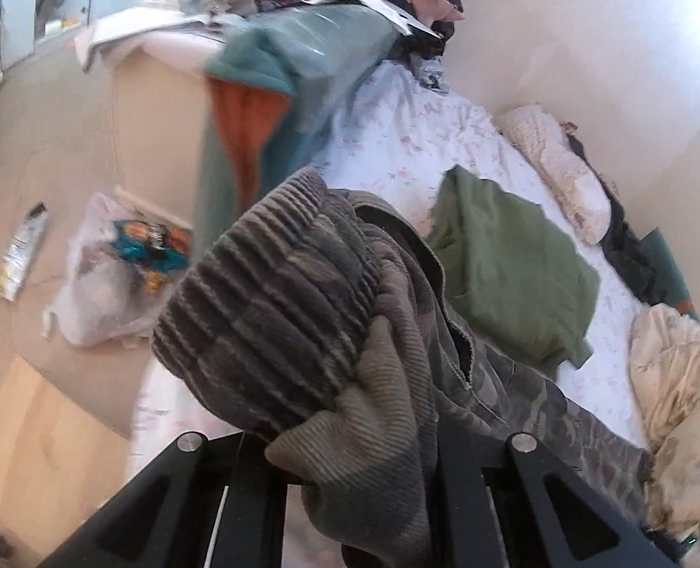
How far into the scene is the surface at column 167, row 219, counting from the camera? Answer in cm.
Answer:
63.2cm
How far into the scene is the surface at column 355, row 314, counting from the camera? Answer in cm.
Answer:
7.3cm
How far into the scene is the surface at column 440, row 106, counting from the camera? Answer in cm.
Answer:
83.5cm
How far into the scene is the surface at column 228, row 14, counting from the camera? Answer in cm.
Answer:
32.5cm
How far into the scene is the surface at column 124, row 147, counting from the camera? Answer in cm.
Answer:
50.5cm
